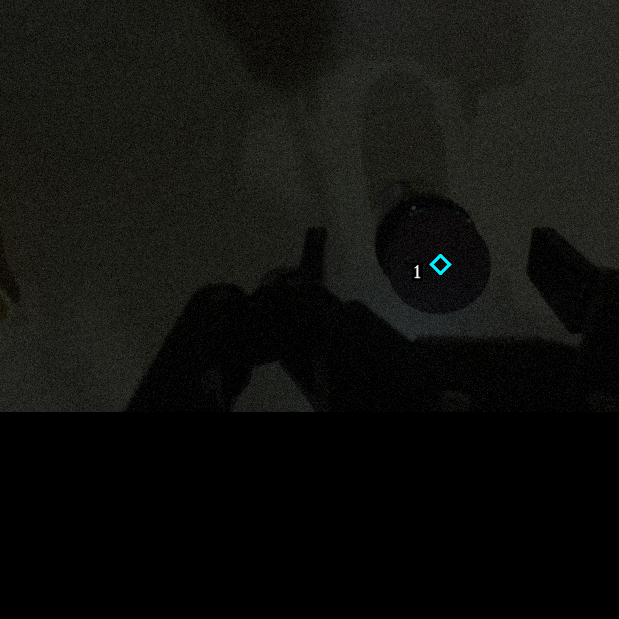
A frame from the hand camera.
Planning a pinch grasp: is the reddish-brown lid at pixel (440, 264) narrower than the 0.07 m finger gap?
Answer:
yep
